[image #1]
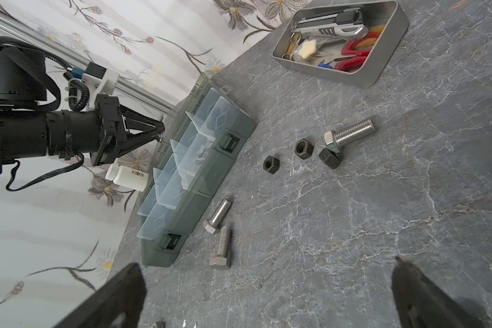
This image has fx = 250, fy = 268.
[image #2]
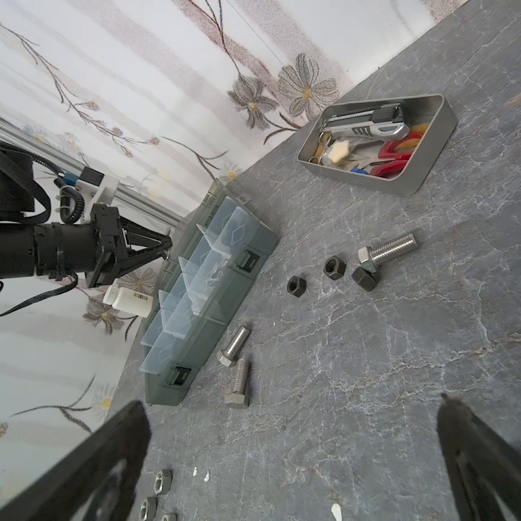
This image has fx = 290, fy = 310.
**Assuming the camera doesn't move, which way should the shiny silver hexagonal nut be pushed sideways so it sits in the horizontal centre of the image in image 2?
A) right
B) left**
A

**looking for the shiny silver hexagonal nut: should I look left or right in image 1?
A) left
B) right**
A

